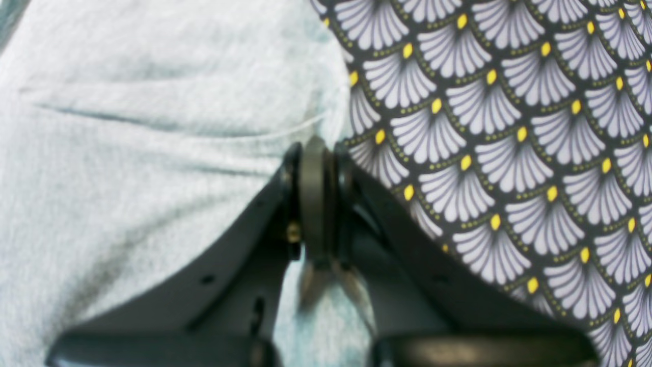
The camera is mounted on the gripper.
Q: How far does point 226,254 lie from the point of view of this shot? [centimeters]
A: Approximately 6.5 cm.
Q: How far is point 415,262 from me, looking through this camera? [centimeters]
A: Approximately 6.3 cm.
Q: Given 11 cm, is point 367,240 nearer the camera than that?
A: yes
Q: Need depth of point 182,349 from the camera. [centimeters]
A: Around 3.7 cm.
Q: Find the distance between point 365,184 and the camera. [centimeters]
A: I'd say 9.0 cm.
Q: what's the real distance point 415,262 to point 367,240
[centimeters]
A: I get 2.2 cm.
